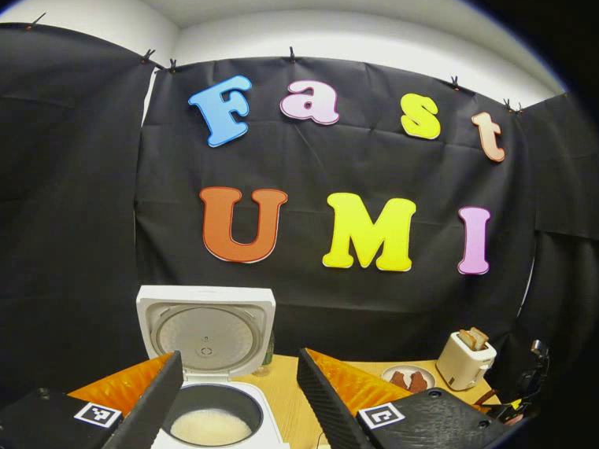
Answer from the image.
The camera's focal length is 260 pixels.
distance from the open rice cooker at pixel (212, 431) to the surface at (251, 381): 23.5 cm
the surface at (456, 211) depth: 81.0 cm
the open rice cooker at pixel (212, 431) distance from viewpoint: 30.6 cm
the surface at (191, 314) depth (from camera): 33.9 cm
proximity winner the surface at (374, 403) vs the surface at (251, 381): The surface at (374, 403)
the surface at (36, 200) distance from lens: 40.5 cm
Euclidean distance the surface at (36, 200) to the surface at (191, 314): 61.5 cm
